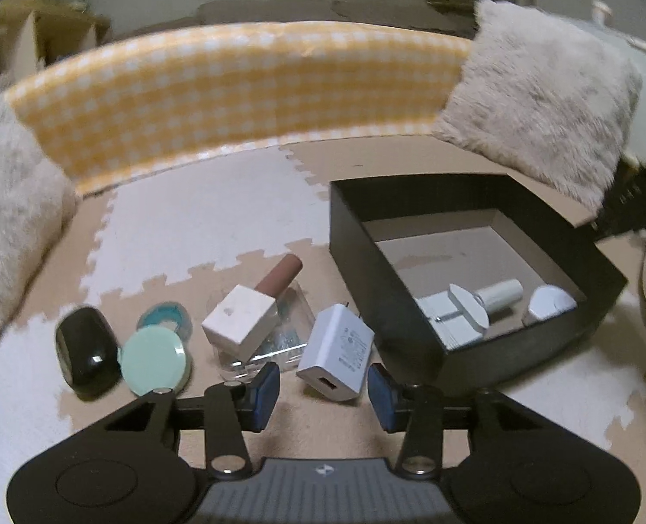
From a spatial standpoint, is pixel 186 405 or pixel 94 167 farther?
pixel 94 167

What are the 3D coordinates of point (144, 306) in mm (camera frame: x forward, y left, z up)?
(240, 151, -35)

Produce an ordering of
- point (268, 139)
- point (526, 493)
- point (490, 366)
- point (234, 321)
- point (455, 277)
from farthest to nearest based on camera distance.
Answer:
point (268, 139) > point (455, 277) > point (234, 321) > point (490, 366) > point (526, 493)

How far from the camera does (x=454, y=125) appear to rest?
0.557m

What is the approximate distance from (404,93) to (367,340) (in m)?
0.518

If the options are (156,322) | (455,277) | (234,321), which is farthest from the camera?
(455,277)

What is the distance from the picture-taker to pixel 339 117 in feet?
1.763

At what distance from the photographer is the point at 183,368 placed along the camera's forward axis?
0.179 m

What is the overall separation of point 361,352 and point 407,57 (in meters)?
0.525

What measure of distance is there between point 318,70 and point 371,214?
0.315 m

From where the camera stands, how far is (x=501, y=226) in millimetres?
310

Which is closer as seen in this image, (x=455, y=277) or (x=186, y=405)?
(x=186, y=405)

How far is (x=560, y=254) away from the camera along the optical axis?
9.35 inches

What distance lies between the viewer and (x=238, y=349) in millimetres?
173

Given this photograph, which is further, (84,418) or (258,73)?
(258,73)

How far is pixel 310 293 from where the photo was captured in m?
0.254

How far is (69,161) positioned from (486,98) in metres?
0.720

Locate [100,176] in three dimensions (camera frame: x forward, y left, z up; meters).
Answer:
(0.437, 0.372, 0.154)

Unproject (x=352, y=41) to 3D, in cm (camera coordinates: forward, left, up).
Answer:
(43.0, -4.7, 35.8)

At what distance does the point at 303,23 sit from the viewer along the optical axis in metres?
0.409

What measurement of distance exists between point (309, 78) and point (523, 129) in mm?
366

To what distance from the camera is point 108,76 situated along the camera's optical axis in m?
0.325

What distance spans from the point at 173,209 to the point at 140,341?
226 mm
